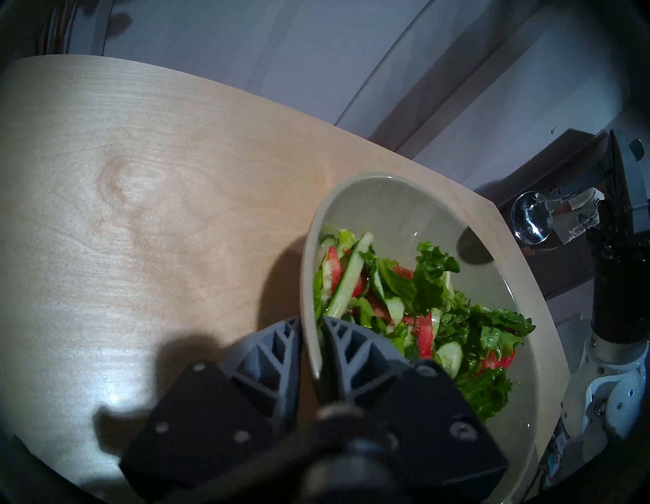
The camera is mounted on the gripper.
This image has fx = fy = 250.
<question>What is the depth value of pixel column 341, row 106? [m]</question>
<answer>Somewhere near 1.376 m.</answer>
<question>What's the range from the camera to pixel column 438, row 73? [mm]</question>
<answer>It's roughly 1459 mm from the lens.</answer>
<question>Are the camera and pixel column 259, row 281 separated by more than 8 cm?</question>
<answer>Yep</answer>
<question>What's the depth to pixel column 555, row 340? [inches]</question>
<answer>Its depth is about 21.3 in.</answer>
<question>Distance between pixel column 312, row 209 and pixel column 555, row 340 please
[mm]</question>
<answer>757 mm or so.</answer>
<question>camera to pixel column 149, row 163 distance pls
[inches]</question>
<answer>7.2 in.</answer>
